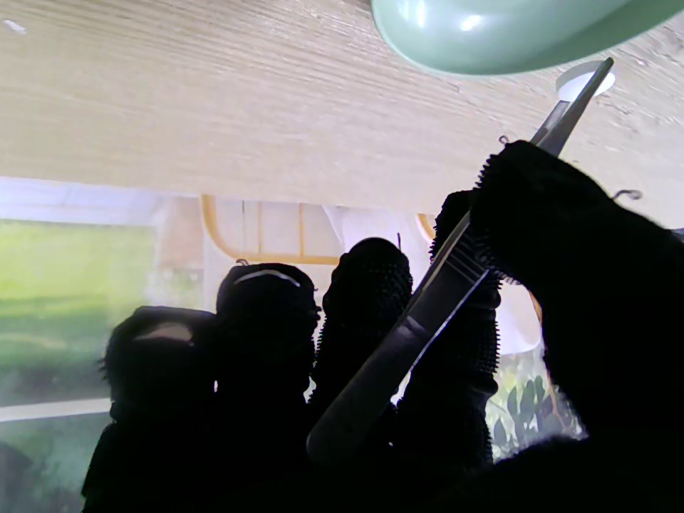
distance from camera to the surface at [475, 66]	15.1 centimeters
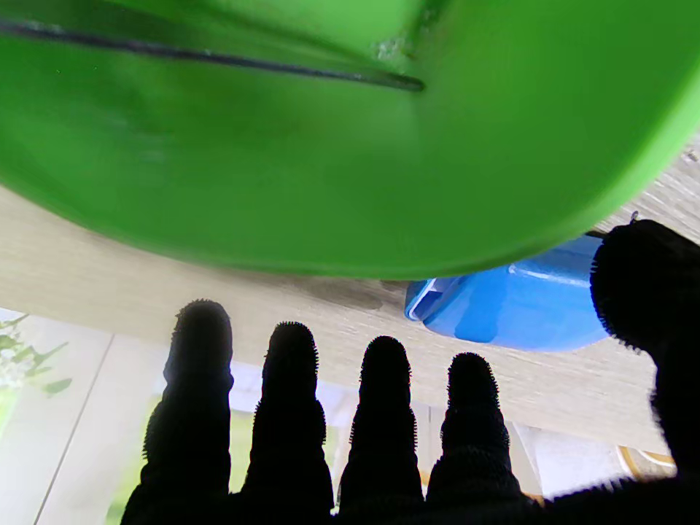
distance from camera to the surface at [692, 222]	10.0 centimeters
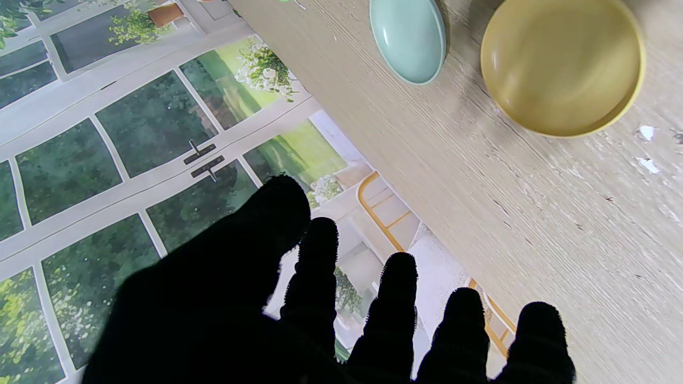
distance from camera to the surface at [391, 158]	42.2 centimeters
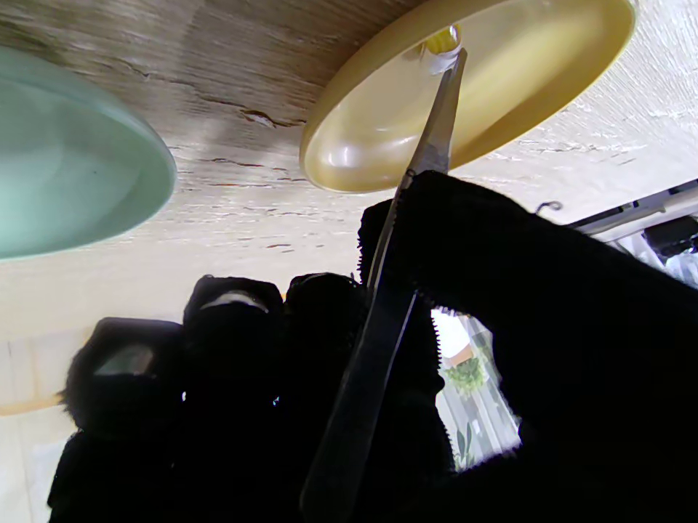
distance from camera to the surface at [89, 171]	11.3 centimeters
